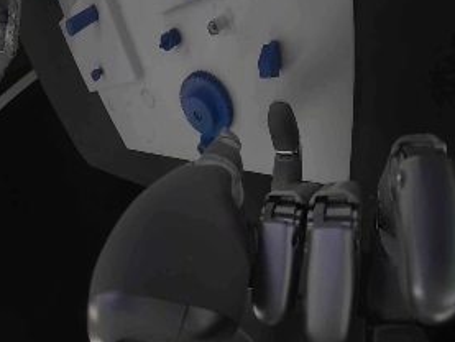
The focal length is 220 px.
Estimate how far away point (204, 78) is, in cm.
20.2
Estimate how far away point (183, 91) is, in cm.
21.8
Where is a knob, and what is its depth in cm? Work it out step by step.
Position in the image: (204, 104)
Endpoints: (186, 116), (231, 98)
Size in pixels = sqrt((231 - 186)**2 + (116 - 98)**2) = 48 px
Physical size ~ 4.9 cm
Depth = focal length * physical size / size in pixels = 220 * 4.9 / 48 = 22.5 cm
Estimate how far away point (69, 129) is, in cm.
53.2
